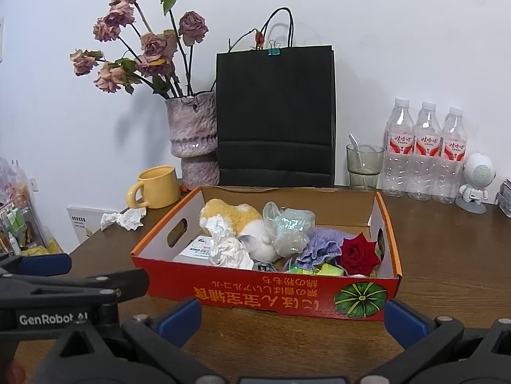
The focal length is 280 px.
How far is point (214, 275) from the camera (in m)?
0.305
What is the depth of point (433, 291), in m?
0.351
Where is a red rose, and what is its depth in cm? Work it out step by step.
Pixel: (359, 257)
Endpoints: (341, 253), (377, 255)
Span in the image = √((377 − 341)² + (255 − 253)²) = 36 px
Physical span ≈ 4.9 cm
Depth = focal length × physical span ÷ span in the image = 280 × 4.9 ÷ 36 = 38.1 cm
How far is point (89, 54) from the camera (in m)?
0.435
